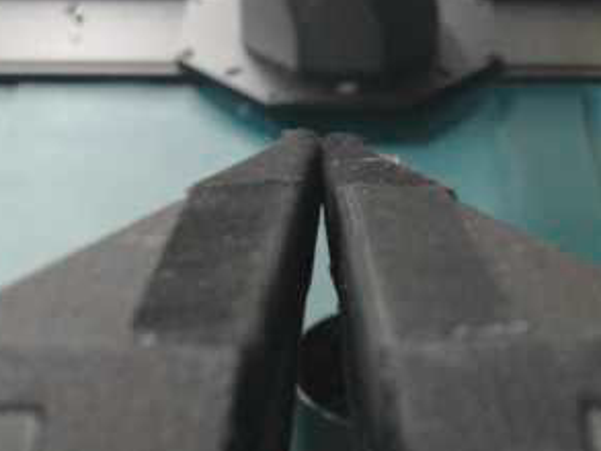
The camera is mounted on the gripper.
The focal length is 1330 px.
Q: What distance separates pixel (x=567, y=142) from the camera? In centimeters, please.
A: Approximately 68.4cm.
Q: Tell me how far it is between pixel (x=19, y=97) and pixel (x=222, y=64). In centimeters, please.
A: Approximately 11.0cm.
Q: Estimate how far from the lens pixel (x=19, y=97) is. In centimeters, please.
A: Approximately 72.0cm.
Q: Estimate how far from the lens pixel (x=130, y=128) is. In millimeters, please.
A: Approximately 699mm.
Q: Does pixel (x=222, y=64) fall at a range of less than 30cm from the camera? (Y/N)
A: N.
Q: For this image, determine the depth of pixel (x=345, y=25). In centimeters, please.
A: Approximately 66.9cm.
